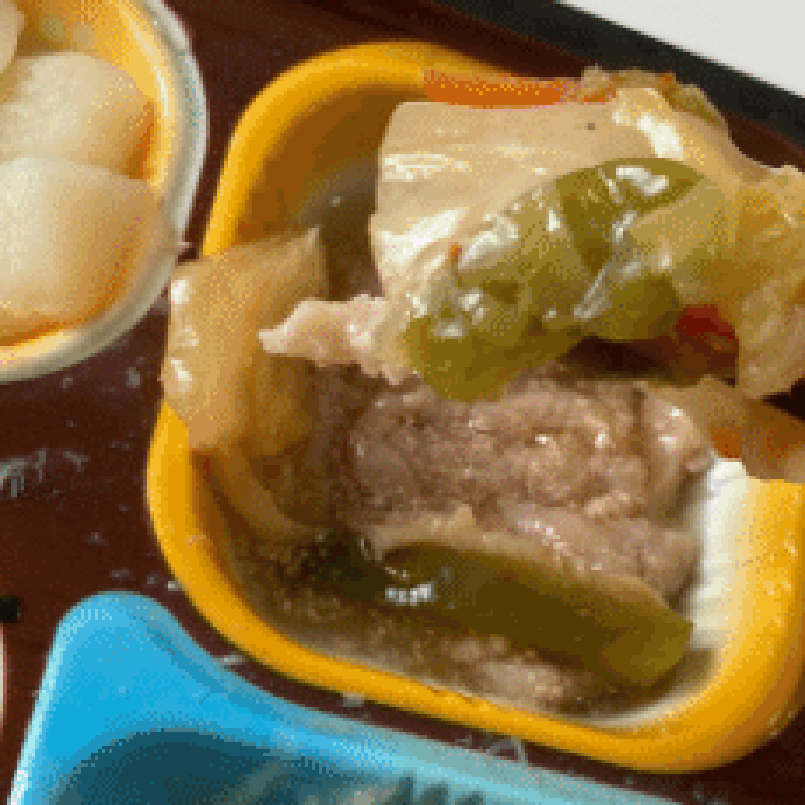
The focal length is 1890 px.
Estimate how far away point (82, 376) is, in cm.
19.8
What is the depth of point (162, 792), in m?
0.190
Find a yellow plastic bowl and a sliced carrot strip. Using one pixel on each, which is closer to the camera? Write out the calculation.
Yellow plastic bowl: pixel (729, 512), depth ≈ 22.3 cm
Sliced carrot strip: pixel (495, 89), depth ≈ 19.8 cm
Comparison: 19.8 < 22.3
Closer to the camera: sliced carrot strip
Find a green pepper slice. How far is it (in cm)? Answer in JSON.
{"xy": [516, 603], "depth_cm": 20.6}
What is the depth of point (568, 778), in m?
0.195
